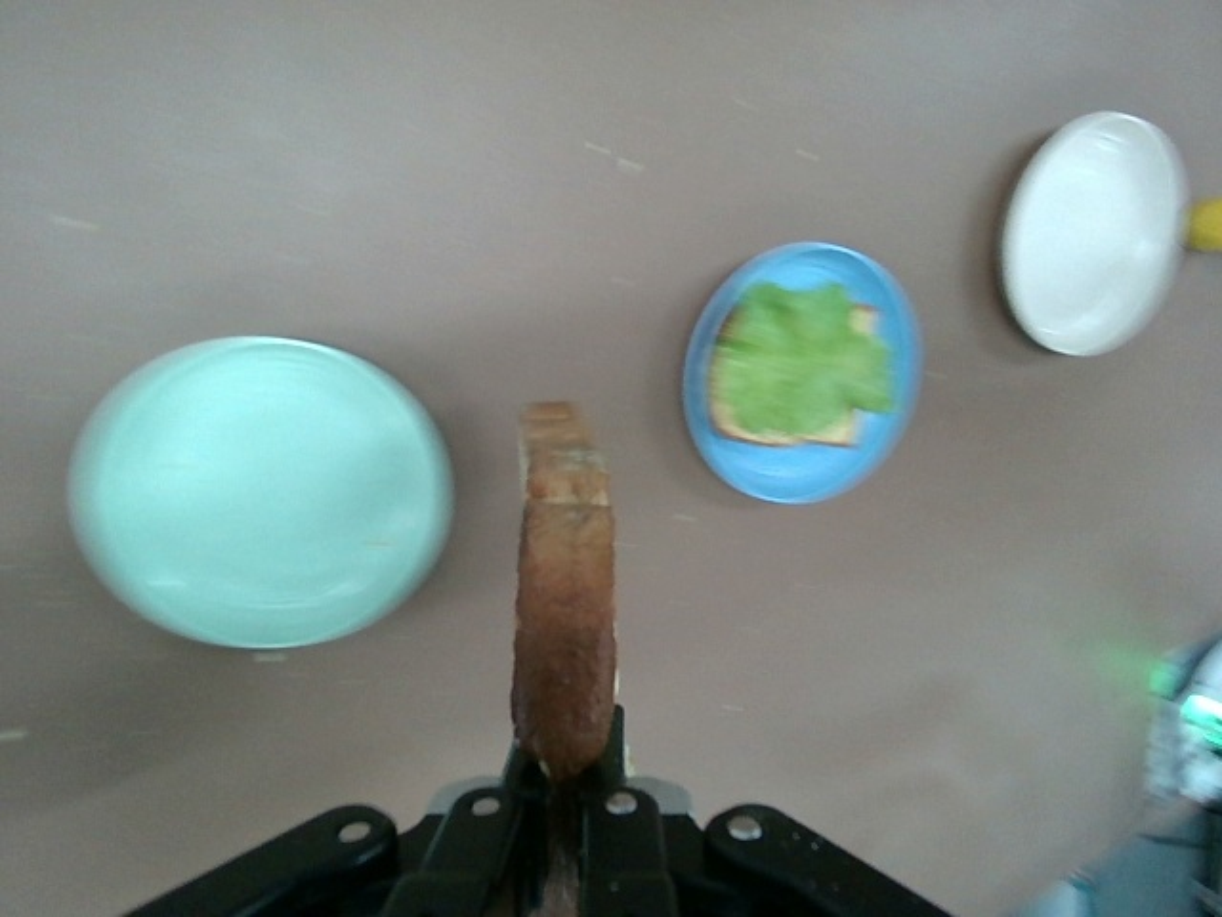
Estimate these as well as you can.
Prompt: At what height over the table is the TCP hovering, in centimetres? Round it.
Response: 37 cm

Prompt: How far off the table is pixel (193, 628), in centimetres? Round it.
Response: 2 cm

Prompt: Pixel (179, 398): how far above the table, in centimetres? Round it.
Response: 2 cm

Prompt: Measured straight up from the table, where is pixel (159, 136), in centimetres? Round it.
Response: 0 cm

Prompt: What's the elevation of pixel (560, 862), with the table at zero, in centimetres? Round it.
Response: 40 cm

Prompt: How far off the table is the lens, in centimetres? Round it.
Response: 50 cm

